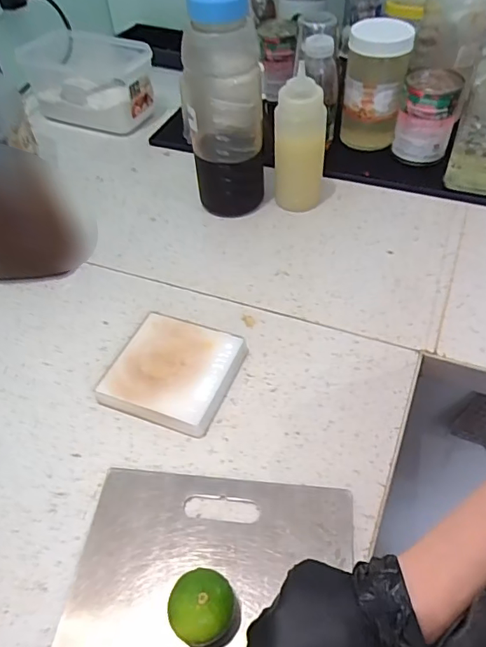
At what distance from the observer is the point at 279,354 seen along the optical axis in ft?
1.806

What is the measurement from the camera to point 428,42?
0.749 metres

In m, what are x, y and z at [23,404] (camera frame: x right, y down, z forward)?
(-0.229, 0.085, 0.519)

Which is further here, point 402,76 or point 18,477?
point 402,76

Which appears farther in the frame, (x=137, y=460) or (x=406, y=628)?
(x=137, y=460)

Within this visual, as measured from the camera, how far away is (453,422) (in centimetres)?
62.7

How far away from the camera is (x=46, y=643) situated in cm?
37.4

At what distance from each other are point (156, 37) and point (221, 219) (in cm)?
62.3

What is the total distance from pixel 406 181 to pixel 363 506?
0.503m

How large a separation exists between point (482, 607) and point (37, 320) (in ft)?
1.736

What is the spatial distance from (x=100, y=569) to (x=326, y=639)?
0.198m

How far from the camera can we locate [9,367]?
1.804 feet

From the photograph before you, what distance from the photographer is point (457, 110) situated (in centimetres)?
70.3

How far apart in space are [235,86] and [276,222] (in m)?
0.182

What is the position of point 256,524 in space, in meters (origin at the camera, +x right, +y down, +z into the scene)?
(0.012, 0.177, 0.427)

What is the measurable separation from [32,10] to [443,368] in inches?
34.03

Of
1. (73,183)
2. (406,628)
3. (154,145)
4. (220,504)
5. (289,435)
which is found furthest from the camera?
(154,145)

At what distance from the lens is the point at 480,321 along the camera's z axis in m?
0.571

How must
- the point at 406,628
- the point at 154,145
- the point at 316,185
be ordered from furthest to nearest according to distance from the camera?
the point at 154,145, the point at 316,185, the point at 406,628

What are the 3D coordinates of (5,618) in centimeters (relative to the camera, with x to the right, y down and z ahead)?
(-18.9, 23.5, 38.7)

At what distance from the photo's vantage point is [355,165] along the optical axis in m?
0.756

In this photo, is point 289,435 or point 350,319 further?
point 350,319

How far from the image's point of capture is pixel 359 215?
0.704 m
